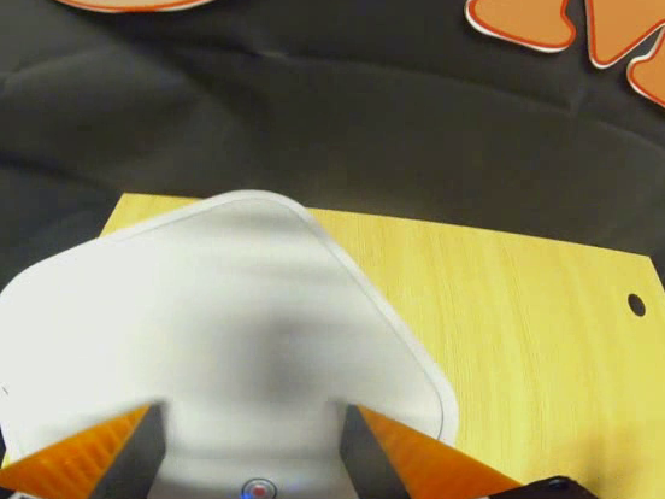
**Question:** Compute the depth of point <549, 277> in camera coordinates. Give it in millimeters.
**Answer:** I'd say 614 mm.

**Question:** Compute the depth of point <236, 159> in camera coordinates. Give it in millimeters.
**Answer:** I'd say 486 mm.

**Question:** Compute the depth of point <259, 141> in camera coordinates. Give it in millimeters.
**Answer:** I'd say 458 mm.

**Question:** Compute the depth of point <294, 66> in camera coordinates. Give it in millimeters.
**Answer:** I'd say 359 mm.

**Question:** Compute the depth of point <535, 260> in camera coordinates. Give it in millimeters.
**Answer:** I'd say 633 mm.

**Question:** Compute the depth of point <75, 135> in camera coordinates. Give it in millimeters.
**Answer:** I'd say 406 mm.

